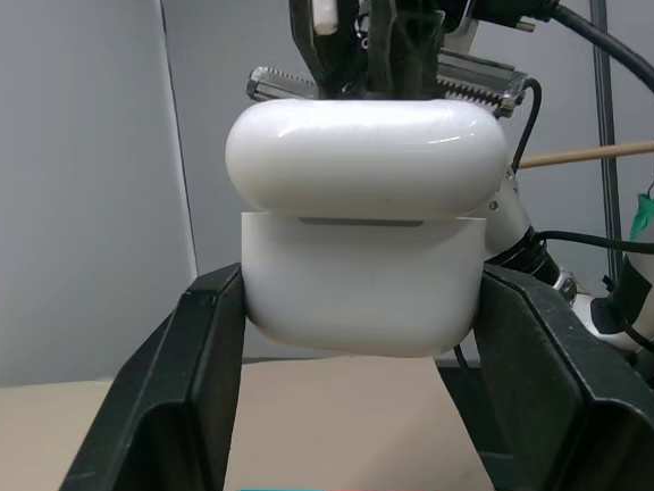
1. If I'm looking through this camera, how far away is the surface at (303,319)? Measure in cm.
9.2 cm
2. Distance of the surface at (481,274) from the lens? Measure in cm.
9.1 cm
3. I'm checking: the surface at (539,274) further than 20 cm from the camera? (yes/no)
yes
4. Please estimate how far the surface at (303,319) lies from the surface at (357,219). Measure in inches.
0.9 in
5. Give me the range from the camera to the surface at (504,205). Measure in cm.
30.5 cm
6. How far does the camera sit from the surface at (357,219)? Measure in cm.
8.7 cm
